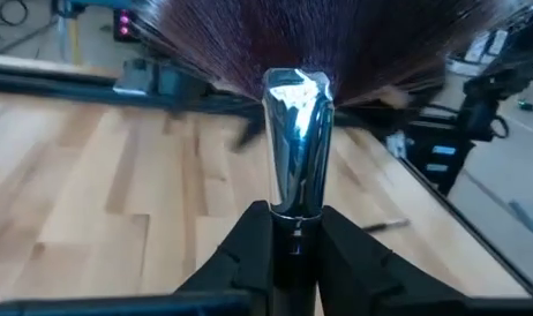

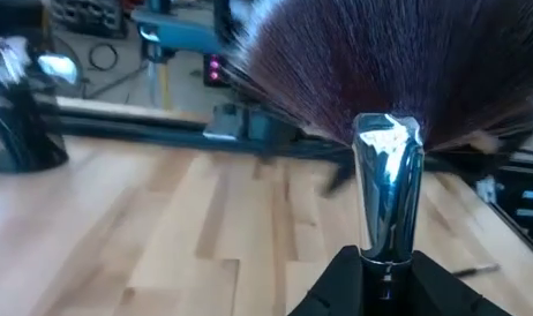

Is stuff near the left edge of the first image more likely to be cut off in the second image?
No.
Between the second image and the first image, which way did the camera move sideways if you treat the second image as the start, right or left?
Right.
